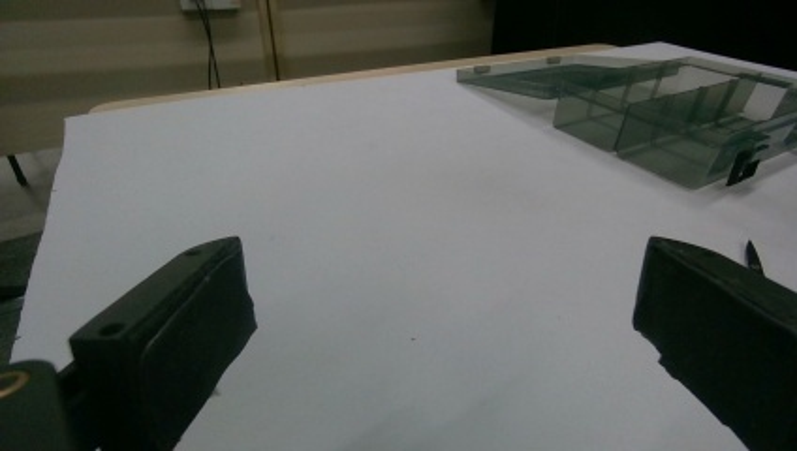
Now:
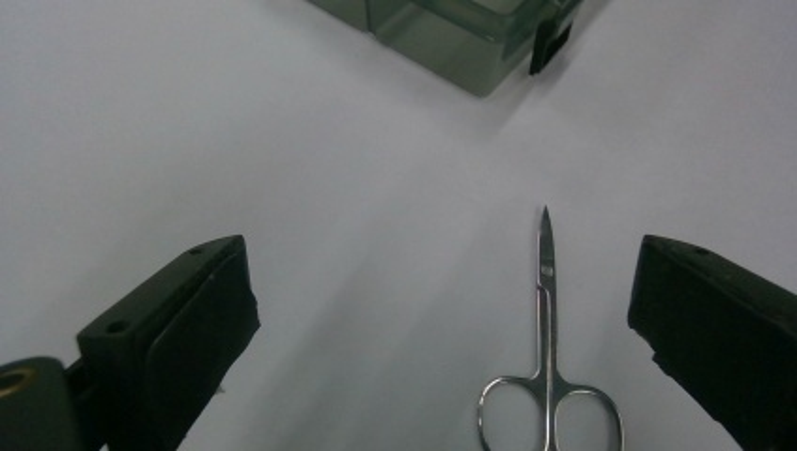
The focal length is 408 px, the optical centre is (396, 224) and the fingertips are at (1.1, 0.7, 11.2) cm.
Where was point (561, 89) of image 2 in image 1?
[751, 198]
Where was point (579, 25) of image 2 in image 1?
[766, 172]
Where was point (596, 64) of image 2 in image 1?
[779, 192]
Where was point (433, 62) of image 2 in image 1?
[659, 169]
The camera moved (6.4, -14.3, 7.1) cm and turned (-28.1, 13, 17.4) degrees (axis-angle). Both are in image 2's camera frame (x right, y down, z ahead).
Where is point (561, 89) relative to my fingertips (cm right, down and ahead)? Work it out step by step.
Match in image 1: (751, 198)
Lens distortion: small
Corrected for the turn = (751, 198) rotated by (28.1, -13, -17.4) degrees = (615, -109)
Shift in y = -109 - 89 = -198 px
Pixels from centre = -109 - 224 = -333 px
Depth = (focal length * move down - pixels from centre * move ahead) / shift = (408 * (-14.3) - (-333) * 7.1) / (-198) = (-5834.4 - (-2364.3)) / (-198) = -3470.1 / (-198) = 17.5 cm
Right of the camera = (x - centre x) * depth / focal length = (561 - 396) * 17.5 / 408 = 7.1 cm
Down from the camera = (y - centre y) * depth / focal length = (89 - 224) * 17.5 / 408 = -5.8 cm
Offset = (right, down, depth) - fingertips = (7.1, -5.8, 17.5) - (1.1, 0.7, 11.2) = (6.0, -6.5, 6.3) cm
Between the fingers? no
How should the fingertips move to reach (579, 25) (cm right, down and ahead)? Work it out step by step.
Match in image 1: (766, 172)
Lens distortion: small
Corrected for the turn = (766, 172) rotated by (28.1, -13, -17.4) degrees = (630, -147)
Shift in y = -147 - 25 = -172 px
Pixels from centre = -147 - 224 = -371 px
Depth = (focal length * move down - pixels from centre * move ahead) / shift = (408 * (-14.3) - (-371) * 7.1) / (-172) = (-5834.4 - (-2634.1)) / (-172) = -3200.3 / (-172) = 18.6 cm
Right of the camera = (x - centre x) * depth / focal length = (579 - 396) * 18.6 / 408 = 8.3 cm
Down from the camera = (y - centre y) * depth / focal length = (25 - 224) * 18.6 / 408 = -9.1 cm
Offset = (right, down, depth) - fingertips = (8.3, -9.1, 18.6) - (1.1, 0.7, 11.2) = (7.2, -9.8, 7.4) cm
Between the fingers? no
